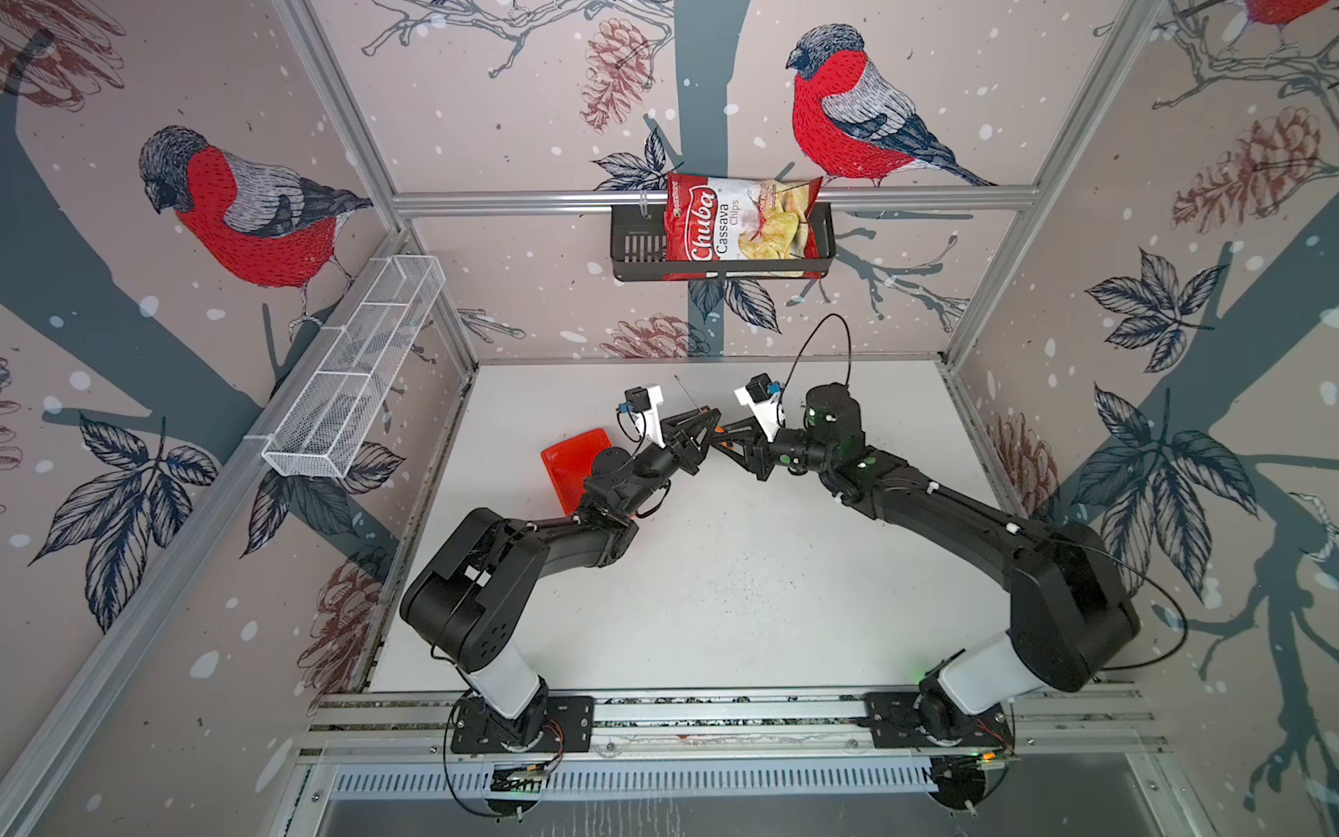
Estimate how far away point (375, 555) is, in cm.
91.5
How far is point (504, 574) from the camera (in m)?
0.477
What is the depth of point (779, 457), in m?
0.729
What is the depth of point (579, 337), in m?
1.225
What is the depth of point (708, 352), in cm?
126.6
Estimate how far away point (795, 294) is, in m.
1.156
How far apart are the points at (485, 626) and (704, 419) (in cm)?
41.3
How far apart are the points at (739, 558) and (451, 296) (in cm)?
83.3
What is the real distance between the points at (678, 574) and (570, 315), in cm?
63.7
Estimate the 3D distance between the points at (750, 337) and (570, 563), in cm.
77.6
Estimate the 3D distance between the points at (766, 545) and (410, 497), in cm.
72.5
